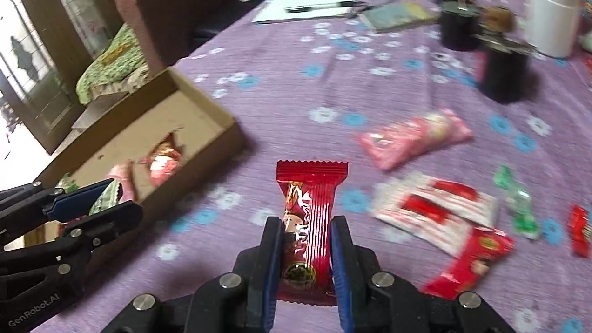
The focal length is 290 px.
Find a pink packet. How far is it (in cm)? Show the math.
Pixel: (416, 134)
Endpoints: (409, 118), (422, 155)
Span in pixels = sqrt((422 - 409)^2 + (155 - 118)^2) = 39 px
Real span: about 3.3 cm
Distance = focal length * real span / span in pixels = 290 * 3.3 / 39 = 24.5 cm
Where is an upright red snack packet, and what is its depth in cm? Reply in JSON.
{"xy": [310, 191], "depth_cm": 12.9}
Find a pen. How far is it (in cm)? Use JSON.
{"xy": [308, 7], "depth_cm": 50.8}
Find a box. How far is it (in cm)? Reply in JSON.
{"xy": [210, 110], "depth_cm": 31.2}
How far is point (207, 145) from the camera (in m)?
0.249
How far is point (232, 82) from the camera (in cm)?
37.8
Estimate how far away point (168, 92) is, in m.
0.390
